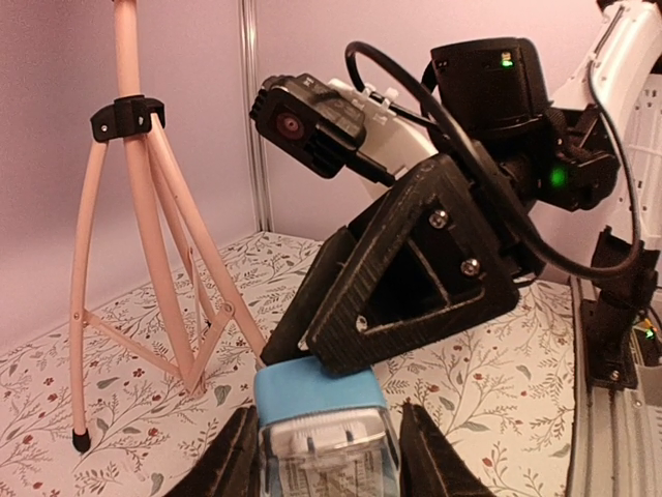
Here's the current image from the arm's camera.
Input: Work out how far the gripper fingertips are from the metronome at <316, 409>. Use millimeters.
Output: 11
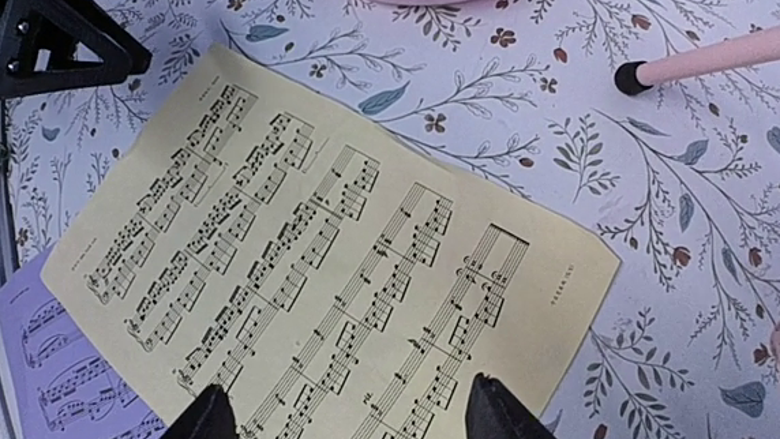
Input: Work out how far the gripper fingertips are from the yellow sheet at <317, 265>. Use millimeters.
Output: 150
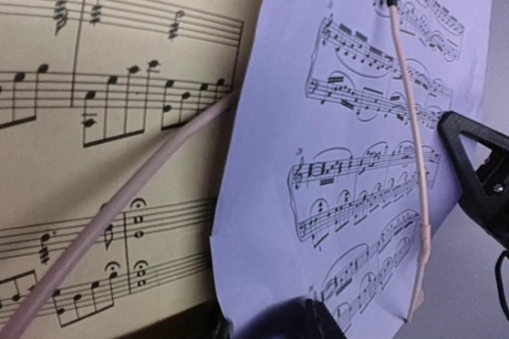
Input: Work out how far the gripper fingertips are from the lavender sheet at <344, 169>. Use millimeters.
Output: 56
